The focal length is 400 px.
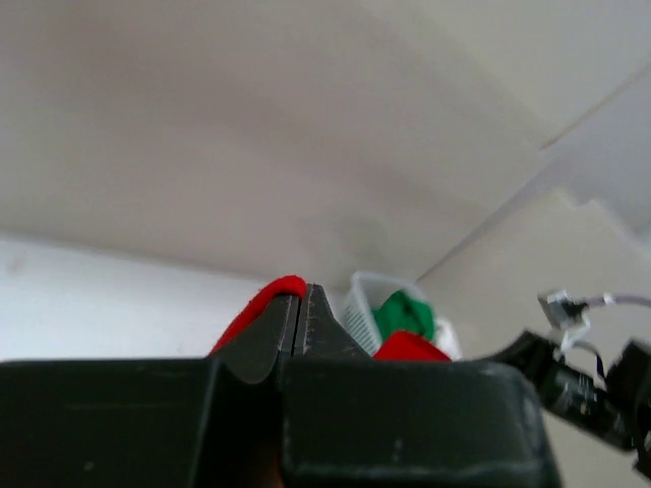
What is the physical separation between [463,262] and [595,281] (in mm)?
281

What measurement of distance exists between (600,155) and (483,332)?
458 mm

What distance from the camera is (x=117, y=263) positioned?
665 millimetres

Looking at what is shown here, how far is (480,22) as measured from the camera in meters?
0.545

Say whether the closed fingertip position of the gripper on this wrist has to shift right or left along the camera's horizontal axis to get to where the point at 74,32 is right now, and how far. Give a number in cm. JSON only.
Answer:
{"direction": "left", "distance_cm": 25.4}

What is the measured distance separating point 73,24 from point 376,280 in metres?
0.730

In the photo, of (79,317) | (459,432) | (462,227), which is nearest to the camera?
(459,432)

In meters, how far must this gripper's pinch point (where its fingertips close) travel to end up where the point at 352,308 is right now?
0.767

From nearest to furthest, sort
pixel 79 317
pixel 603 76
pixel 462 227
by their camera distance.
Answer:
pixel 79 317 < pixel 603 76 < pixel 462 227

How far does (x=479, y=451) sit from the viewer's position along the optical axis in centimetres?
3.0

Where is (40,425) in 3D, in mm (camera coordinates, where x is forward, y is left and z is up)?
(31, 22, -14)

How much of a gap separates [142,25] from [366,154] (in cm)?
37.2

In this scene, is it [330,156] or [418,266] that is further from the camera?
[418,266]

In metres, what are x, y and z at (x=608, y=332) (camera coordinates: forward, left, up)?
(0.745, -0.549, -0.161)

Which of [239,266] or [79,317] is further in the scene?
[239,266]

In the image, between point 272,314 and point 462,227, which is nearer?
point 272,314

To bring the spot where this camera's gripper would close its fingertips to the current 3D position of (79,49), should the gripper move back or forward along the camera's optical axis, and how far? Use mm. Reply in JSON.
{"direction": "forward", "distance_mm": 285}

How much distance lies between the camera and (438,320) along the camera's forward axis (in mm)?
919

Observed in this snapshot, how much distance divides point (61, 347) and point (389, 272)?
0.710 m

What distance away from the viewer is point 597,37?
0.621 meters

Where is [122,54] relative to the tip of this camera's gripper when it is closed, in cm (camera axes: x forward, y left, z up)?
(30.0, 21.6, 23.7)

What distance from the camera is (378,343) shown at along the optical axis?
32.53 inches

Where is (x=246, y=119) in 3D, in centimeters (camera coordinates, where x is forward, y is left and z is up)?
(55.6, 9.9, 17.9)

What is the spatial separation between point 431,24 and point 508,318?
635 millimetres

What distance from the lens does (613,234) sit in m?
0.761

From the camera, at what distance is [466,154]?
2.426 ft

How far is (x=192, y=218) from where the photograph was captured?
0.680 meters
